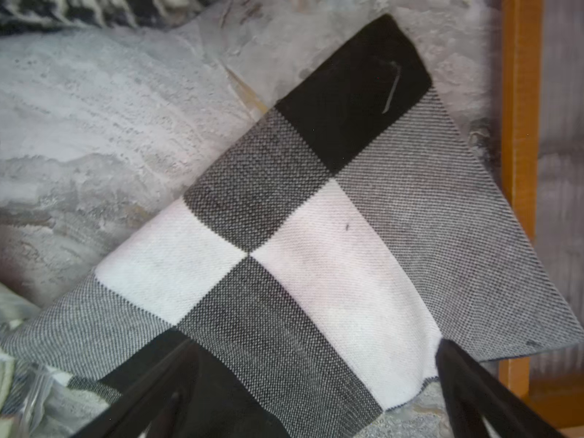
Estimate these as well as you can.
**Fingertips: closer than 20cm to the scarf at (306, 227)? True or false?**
True.

